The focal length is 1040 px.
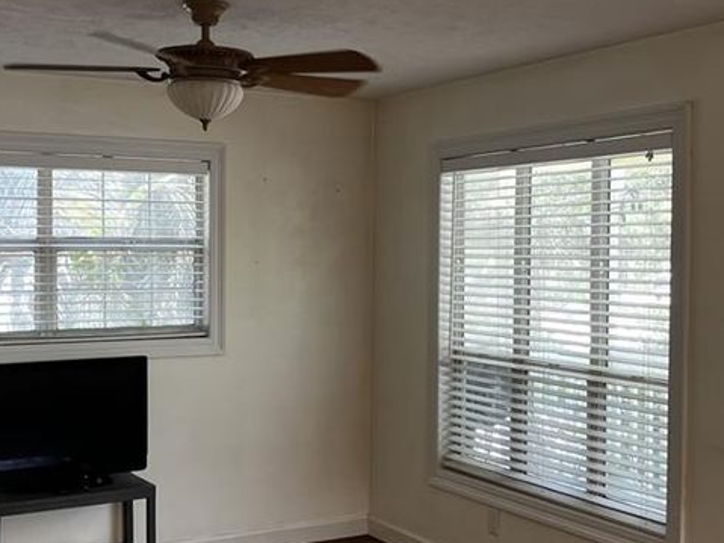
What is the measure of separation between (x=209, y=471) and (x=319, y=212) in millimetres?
1508

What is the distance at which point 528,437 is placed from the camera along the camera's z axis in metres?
4.77

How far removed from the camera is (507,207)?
16.1ft

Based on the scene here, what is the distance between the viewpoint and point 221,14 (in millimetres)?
3552

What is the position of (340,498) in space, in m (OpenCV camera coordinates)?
(-0.12, 1.28, 5.86)

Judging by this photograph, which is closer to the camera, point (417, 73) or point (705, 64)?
point (705, 64)

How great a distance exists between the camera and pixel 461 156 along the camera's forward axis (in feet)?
16.9

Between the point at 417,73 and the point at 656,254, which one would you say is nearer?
the point at 656,254

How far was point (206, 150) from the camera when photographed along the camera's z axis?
536 cm

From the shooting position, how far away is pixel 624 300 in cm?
423

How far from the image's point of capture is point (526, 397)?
4.79 meters

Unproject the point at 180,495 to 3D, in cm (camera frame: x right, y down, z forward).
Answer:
(-93, 115, 535)

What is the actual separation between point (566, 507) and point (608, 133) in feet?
5.27

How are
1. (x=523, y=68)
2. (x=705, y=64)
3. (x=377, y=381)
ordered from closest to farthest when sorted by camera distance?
(x=705, y=64)
(x=523, y=68)
(x=377, y=381)

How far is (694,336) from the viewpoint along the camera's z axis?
392 centimetres

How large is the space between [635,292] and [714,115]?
763mm

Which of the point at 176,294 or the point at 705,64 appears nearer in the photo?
the point at 705,64

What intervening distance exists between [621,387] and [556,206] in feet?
2.80

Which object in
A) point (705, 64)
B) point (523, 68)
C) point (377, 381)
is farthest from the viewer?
point (377, 381)

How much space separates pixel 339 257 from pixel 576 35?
85.4 inches

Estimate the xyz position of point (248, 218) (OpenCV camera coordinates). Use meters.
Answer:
(-0.60, -0.28, 5.51)

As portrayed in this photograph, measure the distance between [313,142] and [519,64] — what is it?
4.58ft

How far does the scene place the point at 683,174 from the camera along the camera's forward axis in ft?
13.0
